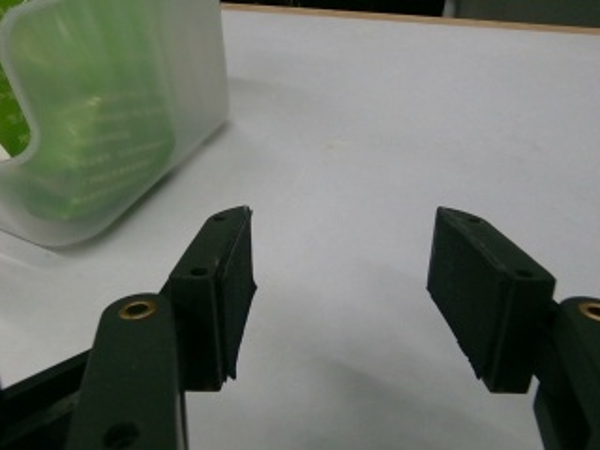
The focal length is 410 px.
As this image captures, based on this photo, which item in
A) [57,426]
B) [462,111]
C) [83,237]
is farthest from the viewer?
[462,111]

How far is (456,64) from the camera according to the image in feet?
0.921

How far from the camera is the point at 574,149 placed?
20.2 centimetres

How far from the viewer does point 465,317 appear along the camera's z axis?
0.085m

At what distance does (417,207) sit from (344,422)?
0.323 ft

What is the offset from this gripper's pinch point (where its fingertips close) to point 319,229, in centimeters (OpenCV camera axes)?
(-0.2, -0.4, 6.1)

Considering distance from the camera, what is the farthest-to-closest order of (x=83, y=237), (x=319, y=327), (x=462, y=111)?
(x=462, y=111) > (x=83, y=237) > (x=319, y=327)

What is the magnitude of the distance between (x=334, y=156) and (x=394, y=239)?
64 millimetres

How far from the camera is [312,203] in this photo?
0.185m

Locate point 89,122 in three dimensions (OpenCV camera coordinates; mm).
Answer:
(-77, -37, 150)

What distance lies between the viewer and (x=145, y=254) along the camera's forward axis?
0.170 metres

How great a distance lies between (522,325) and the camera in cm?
7.2

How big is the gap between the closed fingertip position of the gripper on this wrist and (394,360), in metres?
0.044

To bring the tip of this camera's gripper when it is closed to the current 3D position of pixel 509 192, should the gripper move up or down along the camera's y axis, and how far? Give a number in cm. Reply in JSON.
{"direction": "up", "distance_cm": 2.1}

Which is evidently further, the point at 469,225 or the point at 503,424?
the point at 503,424

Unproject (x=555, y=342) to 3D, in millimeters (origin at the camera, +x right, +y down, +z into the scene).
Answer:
(43, 20, 68)

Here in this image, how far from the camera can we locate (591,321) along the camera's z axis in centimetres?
6.4

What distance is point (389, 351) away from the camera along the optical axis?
0.130m

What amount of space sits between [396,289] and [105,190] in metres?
0.121

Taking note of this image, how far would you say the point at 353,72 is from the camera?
0.284 metres

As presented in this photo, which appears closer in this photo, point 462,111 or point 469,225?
point 469,225

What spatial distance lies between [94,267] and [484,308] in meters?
0.149

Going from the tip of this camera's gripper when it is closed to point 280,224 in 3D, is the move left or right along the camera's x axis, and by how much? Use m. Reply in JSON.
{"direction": "left", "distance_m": 0.019}

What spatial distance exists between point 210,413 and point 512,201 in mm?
148

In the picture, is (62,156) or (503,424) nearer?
(503,424)

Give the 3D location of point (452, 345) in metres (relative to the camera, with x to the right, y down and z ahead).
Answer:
(0.049, 0.039, 0.130)

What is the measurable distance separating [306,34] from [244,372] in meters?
0.299
